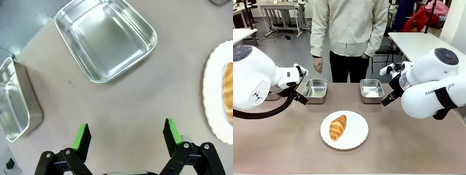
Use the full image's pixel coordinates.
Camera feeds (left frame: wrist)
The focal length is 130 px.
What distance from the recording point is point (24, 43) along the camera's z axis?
1.578 metres

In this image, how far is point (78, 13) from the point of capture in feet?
0.807

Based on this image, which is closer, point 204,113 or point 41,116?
point 204,113

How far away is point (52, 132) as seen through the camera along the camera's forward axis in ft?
0.860

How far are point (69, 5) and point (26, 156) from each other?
393mm

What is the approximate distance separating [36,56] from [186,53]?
0.344 meters

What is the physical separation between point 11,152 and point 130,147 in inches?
14.76

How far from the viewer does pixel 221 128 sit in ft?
0.617

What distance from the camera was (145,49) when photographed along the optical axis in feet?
0.778

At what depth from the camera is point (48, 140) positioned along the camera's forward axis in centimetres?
26.3

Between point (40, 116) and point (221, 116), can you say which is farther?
point (40, 116)

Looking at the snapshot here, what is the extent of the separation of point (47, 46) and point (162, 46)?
0.861ft

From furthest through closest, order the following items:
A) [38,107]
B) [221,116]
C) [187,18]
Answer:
[38,107] > [187,18] > [221,116]

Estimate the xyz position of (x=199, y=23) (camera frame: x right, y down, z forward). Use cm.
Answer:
(18.2, -14.5, 22.2)

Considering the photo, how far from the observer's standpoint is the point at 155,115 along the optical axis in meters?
0.227

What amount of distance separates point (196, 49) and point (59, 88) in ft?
0.962

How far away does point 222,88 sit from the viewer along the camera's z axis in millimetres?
196

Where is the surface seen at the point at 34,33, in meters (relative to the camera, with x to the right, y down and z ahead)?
(-1.174, -0.804, 1.522)

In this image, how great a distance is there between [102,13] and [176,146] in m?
0.282

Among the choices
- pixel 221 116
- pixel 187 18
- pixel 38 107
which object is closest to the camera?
pixel 221 116

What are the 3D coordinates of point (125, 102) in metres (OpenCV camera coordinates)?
(0.016, 0.024, 0.239)

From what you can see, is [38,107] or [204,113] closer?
[204,113]

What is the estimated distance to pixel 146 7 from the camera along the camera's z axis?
246 mm
